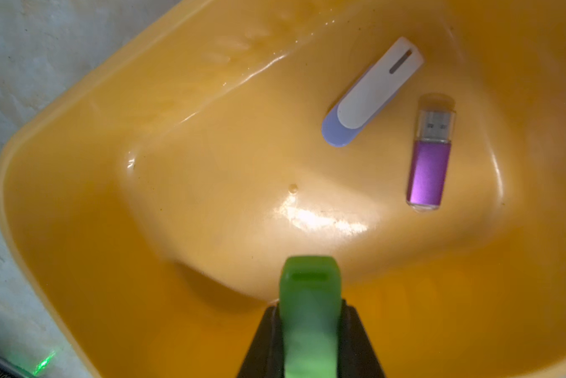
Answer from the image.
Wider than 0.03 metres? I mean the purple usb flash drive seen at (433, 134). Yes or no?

no

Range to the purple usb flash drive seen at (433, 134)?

I'd say 14 centimetres.

